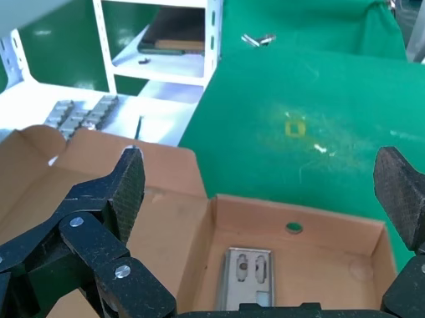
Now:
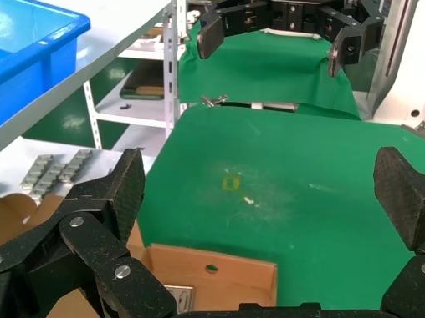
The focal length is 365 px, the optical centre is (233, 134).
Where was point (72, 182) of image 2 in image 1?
[97, 130]
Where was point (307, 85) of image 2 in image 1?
[353, 33]
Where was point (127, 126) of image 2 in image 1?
[146, 82]
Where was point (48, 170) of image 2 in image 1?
[69, 116]
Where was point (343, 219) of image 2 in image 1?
out of view
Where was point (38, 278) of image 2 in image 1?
on the gripper
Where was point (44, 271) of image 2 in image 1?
on the gripper
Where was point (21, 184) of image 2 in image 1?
hidden
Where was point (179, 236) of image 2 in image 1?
[242, 188]
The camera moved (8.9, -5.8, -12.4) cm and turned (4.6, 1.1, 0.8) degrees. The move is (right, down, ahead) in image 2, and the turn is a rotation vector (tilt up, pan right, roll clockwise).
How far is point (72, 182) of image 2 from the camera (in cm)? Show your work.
In image 1: (97, 130)
Lens distortion: small
Without the rotation = (97, 130) rotated by (-4.6, -1.1, -0.8) degrees = (89, 161)
Shift in y = 161 - 182 = -21 px
Pixels from centre = 161 - 134 = 27 px
Depth = (focal length × move down - pixels from centre × move ahead) / shift = (365 × (-5.8) - 27 × (-12.4)) / (-21) = (-2117 - (-334.8)) / (-21) = -1782.2 / (-21) = 84.9 cm
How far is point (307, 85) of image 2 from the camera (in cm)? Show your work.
In image 1: (353, 33)
Lens distortion: small
Without the rotation = (353, 33) rotated by (-4.6, -1.1, -0.8) degrees = (342, 63)
Shift in x = 342 - 307 = 35 px
Pixels from centre = 342 - 233 = 109 px
Depth = (focal length × move right - pixels from centre × move ahead) / shift = (365 × 8.9 - 109 × (-12.4)) / 35 = (3248.5 - (-1351.6)) / 35 = 4600.1 / 35 = 131.4 cm
